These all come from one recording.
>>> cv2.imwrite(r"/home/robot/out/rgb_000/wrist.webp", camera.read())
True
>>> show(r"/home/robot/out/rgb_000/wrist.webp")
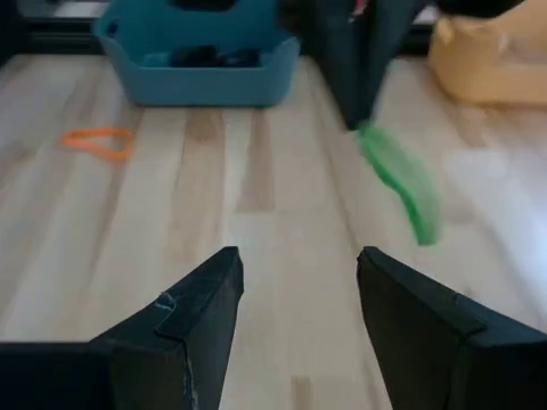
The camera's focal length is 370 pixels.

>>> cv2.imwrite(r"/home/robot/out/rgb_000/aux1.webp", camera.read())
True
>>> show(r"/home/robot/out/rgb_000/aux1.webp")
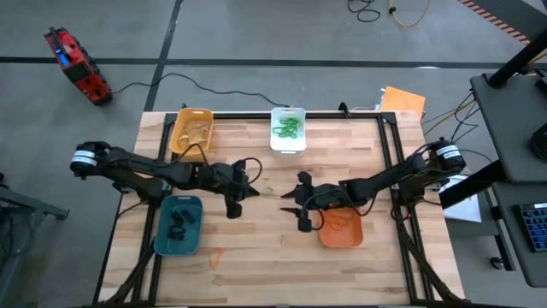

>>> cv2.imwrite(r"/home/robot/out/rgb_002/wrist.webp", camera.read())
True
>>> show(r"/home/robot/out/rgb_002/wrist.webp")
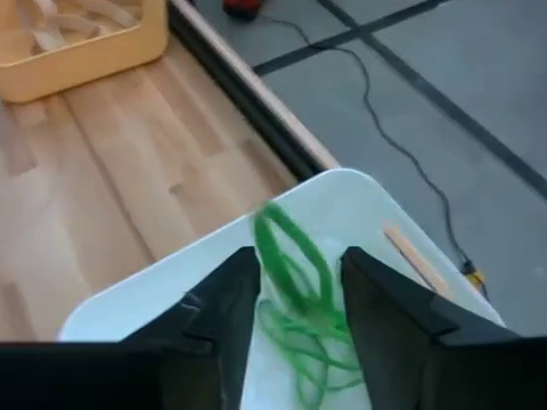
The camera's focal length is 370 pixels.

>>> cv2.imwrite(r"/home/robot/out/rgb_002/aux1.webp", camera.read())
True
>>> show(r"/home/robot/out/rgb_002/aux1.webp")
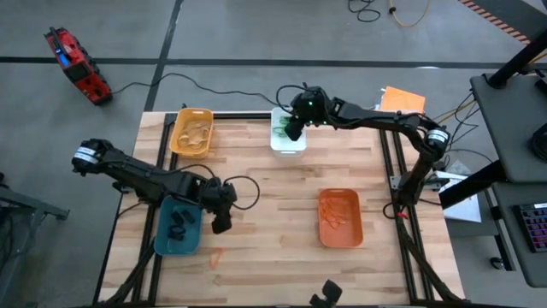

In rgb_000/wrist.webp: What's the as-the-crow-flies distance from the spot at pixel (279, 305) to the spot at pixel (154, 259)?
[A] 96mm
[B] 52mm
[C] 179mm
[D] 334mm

A

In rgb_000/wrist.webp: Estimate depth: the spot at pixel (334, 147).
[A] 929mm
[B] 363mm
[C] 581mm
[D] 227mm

B

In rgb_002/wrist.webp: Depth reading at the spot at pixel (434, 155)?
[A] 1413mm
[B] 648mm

A

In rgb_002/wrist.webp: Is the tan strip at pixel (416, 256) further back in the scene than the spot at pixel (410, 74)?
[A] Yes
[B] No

B

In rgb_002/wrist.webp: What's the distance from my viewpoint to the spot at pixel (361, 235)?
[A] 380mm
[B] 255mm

B

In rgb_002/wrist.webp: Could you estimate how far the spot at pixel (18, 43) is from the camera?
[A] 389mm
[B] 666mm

A

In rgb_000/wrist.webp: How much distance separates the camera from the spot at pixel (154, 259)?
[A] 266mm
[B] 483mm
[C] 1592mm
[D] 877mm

A

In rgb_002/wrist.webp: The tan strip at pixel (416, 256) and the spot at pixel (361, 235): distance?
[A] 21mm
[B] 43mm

B

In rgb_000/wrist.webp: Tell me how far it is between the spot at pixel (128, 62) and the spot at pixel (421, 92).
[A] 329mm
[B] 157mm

A

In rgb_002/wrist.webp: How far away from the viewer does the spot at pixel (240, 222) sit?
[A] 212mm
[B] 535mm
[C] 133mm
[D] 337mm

A

